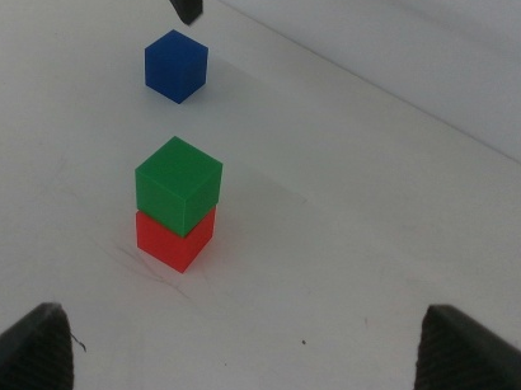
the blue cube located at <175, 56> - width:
78 mm
